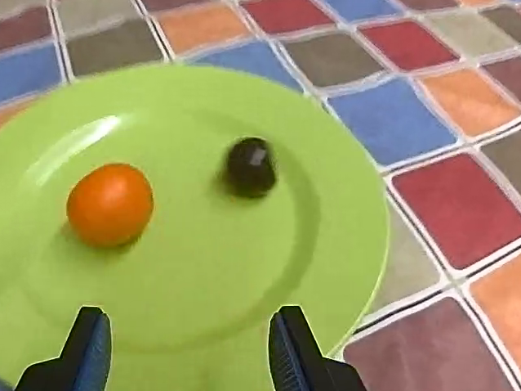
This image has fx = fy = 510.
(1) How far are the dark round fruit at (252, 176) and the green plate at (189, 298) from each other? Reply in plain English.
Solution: I'd say 6.9cm.
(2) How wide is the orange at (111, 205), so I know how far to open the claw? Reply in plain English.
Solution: Something like 4.1cm.
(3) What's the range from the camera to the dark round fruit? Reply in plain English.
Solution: Close to 24.9cm.
